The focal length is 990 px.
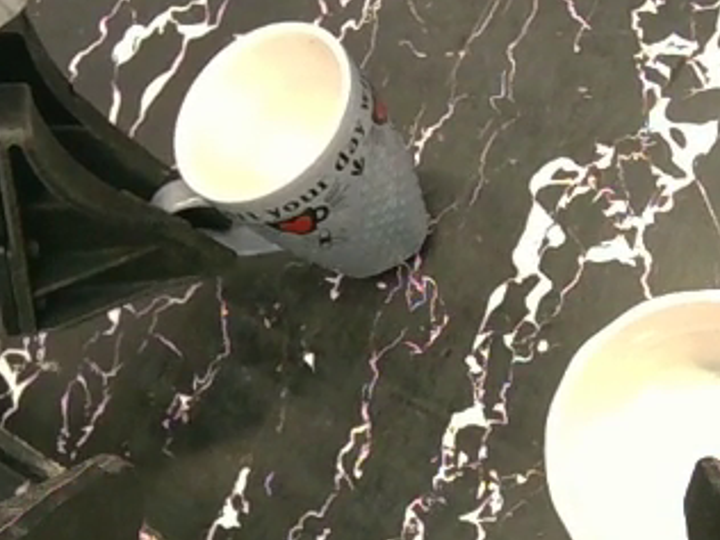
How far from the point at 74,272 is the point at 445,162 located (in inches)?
5.96

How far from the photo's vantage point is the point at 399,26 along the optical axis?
0.430 m

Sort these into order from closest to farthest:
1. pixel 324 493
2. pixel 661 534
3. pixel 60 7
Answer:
pixel 661 534 → pixel 324 493 → pixel 60 7

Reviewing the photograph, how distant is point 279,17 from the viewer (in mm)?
454

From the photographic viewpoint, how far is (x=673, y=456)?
26.7 centimetres

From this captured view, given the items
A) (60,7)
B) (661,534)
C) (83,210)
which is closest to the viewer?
(661,534)

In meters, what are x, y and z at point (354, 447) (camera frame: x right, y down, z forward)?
(-0.002, 0.072, 0.397)

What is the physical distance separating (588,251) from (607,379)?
114 millimetres

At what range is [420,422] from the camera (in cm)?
38.9

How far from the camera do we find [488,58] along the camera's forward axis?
411 millimetres

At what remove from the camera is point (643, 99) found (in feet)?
1.253

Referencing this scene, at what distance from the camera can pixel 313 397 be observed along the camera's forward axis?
409 millimetres

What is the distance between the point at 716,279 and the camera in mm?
356

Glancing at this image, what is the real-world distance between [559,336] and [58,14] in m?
0.294

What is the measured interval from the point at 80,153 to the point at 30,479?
7.02 inches

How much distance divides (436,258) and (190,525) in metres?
0.153

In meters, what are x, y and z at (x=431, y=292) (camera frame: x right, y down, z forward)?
(0.030, 0.010, 0.399)

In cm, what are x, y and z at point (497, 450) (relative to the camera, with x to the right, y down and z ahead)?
(5.4, 7.0, 37.4)

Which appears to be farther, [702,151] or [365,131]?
[702,151]

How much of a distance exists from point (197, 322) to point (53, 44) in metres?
0.163

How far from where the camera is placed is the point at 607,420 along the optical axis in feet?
0.890

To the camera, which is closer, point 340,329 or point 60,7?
point 340,329

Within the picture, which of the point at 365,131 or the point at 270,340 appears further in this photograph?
the point at 270,340
